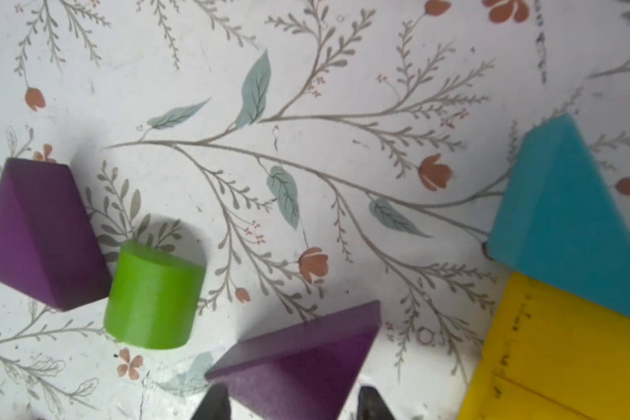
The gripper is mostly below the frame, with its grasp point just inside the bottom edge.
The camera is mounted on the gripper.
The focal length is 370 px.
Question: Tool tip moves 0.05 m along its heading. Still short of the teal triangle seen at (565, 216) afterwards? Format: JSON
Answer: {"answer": false}

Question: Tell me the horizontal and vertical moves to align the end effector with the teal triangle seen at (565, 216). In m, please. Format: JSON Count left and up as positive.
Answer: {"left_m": -0.070, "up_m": 0.040}

